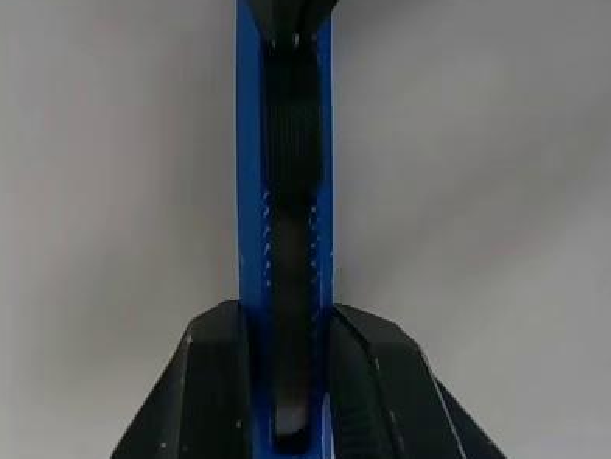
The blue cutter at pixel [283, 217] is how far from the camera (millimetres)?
91 mm
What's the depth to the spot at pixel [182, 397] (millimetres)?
68 mm
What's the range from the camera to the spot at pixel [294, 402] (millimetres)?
95 mm
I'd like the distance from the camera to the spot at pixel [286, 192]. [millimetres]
90 mm
